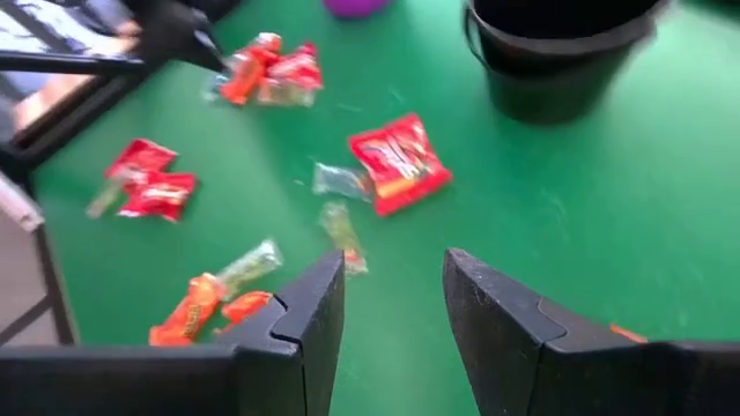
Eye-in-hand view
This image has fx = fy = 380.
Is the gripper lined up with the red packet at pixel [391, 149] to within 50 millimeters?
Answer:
yes
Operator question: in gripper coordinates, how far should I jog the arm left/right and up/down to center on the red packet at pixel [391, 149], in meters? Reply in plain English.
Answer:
The in-plane displacement from the gripper axis to the red packet at pixel [391, 149] amounts to 0.014 meters to the right and 0.026 meters down.
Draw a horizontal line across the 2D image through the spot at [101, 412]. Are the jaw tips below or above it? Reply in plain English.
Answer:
The jaw tips appear above the spot at [101, 412] in the 2D image.
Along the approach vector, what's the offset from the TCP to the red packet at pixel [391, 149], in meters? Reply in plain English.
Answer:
For the fingertips to be even with the red packet at pixel [391, 149], the arm must advance 0.282 meters.
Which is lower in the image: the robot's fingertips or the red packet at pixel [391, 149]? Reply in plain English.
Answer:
In the image, the robot's fingertips appear lower than the red packet at pixel [391, 149].
